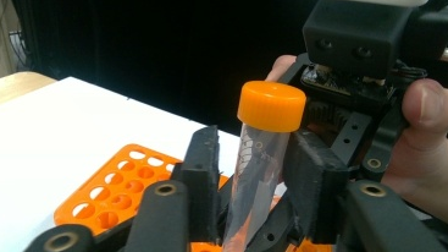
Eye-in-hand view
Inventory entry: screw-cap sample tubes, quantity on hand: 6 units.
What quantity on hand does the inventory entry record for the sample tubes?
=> 6 units.
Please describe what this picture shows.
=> A black gripper holds a clear plastic tube with an orange screw cap above a white surface, with an orange rack with round holes nearby and a person's hand visible at the right.
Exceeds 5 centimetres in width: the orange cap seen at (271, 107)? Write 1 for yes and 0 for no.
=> 0
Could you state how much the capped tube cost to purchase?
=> The price of the tube cannot be determined from the photo.
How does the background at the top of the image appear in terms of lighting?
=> Very dark, nearly black.
